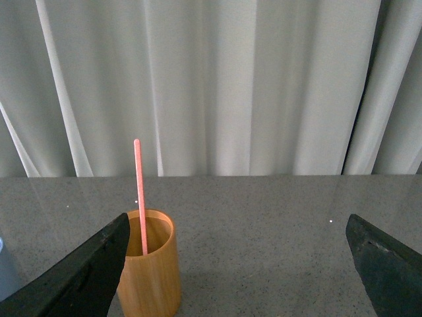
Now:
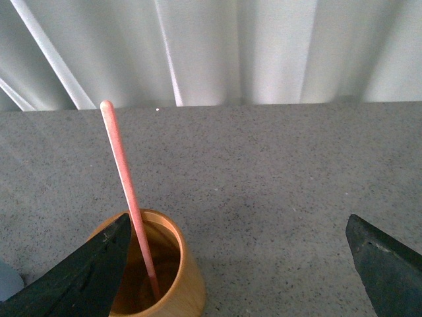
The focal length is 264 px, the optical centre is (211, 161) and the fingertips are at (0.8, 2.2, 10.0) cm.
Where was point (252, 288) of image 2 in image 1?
[216, 290]
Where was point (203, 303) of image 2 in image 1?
[179, 301]
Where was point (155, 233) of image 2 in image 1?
[150, 229]
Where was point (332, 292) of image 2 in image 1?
[275, 289]
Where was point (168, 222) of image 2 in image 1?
[163, 215]
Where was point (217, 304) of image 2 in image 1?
[190, 302]
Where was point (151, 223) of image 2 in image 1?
[150, 219]
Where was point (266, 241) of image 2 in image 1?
[227, 259]
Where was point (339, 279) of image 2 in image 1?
[280, 280]
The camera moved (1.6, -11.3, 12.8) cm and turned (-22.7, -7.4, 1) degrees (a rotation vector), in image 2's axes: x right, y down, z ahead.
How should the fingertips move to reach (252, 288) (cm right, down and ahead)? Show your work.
In image 1: (216, 290)
Lens distortion: small
Corrected for the turn = (216, 290) rotated by (22.7, 7.4, -1) degrees = (250, 177)
Shift in y = 177 - 288 = -111 px
Pixels from centre = 177 - 161 = 16 px
Depth = (focal length × move down - pixels from centre × move ahead) / shift = (264 × (-11.3) - 16 × 12.8) / (-111) = (-2983.2 - 204.8) / (-111) = -3188 / (-111) = 28.7 cm
Right of the camera ≈ 4.5 cm
Down from the camera ≈ 13.9 cm
Offset = (right, down, depth) - fingertips = (4.5, 13.9, 28.7) - (0.8, 2.2, 10.0) = (3.7, 11.7, 18.7) cm
Would closing now pinch that exact spot? no
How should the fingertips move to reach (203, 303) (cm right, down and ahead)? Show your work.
In image 1: (179, 301)
Lens distortion: small
Corrected for the turn = (179, 301) rotated by (22.7, 7.4, -1) degrees = (217, 185)
Shift in y = 185 - 303 = -118 px
Pixels from centre = 185 - 161 = 24 px
Depth = (focal length × move down - pixels from centre × move ahead) / shift = (264 × (-11.3) - 24 × 12.8) / (-118) = (-2983.2 - 307.2) / (-118) = -3290.4 / (-118) = 27.9 cm
Right of the camera = (x - centre x) × depth / focal length = (203 - 211) × 27.9 / 264 = -0.8 cm
Down from the camera = (y - centre y) × depth / focal length = (303 - 161) × 27.9 / 264 = 15.0 cm
Offset = (right, down, depth) - fingertips = (-0.8, 15.0, 27.9) - (0.8, 2.2, 10.0) = (-1.6, 12.8, 17.9) cm
Would closing now pinch that exact spot? no
